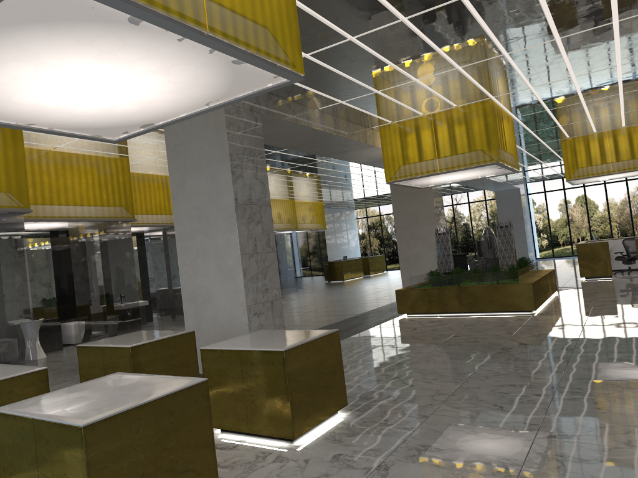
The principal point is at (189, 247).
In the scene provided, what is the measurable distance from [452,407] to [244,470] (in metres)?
3.25

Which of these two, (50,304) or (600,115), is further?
(600,115)

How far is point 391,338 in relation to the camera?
12.9 m

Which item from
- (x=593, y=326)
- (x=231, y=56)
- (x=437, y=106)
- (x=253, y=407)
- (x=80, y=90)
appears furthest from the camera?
(x=437, y=106)

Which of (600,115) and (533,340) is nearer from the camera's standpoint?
(533,340)

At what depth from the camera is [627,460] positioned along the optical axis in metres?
5.00

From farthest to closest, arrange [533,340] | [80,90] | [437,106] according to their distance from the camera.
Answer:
1. [437,106]
2. [533,340]
3. [80,90]

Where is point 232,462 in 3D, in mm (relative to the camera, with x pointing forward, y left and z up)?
(5988, -474, -2424)

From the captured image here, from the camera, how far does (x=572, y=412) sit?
21.1 ft

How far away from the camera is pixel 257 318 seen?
10.5 meters

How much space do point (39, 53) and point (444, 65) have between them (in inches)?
382

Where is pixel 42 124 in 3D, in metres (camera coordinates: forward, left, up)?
(6.49, 1.79, 1.49)

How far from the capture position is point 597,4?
8.90m

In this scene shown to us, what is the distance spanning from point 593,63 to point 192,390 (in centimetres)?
1295

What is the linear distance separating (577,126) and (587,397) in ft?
55.4

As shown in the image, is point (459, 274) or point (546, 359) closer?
point (546, 359)

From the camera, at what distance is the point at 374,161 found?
64.0 ft

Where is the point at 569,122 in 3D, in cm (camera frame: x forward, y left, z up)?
(1886, -1350, 441)

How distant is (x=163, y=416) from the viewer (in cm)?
461

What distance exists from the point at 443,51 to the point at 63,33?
29.2 feet

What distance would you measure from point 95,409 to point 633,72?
52.1 feet

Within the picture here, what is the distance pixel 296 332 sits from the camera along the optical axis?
296 inches

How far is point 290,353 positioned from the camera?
250 inches
